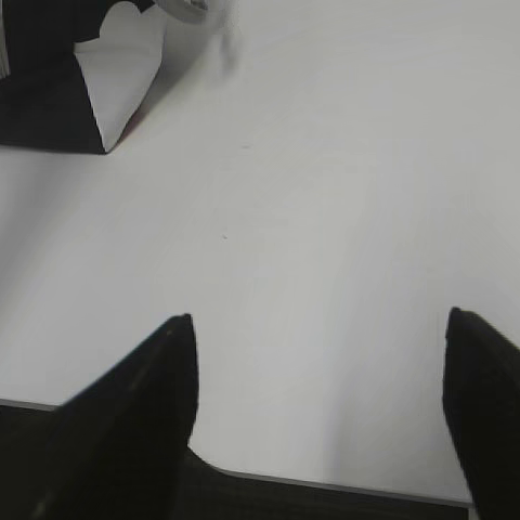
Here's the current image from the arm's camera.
The gap from the gripper tips to the bag at pixel (66, 67) is around 16 inches.
